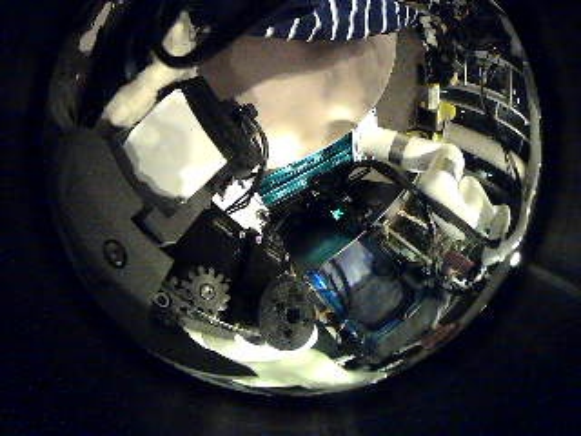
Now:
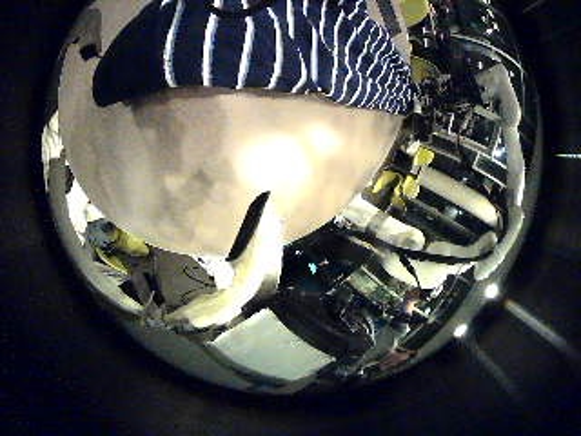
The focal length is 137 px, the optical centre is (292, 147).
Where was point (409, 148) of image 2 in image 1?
[430, 103]
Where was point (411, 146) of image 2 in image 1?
[431, 101]
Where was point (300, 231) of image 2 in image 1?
[302, 146]
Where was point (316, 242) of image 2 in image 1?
[337, 186]
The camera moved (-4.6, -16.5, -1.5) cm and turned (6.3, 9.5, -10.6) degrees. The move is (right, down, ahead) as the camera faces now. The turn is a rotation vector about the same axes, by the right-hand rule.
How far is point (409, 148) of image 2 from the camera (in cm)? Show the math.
Same point in image 1: (430, 103)
Lens distortion: too large to triangulate
Depth by eye: about 279.8 cm
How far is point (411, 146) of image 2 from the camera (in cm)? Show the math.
Same point in image 1: (431, 101)
Lens distortion: too large to triangulate
Depth by eye: about 276.8 cm
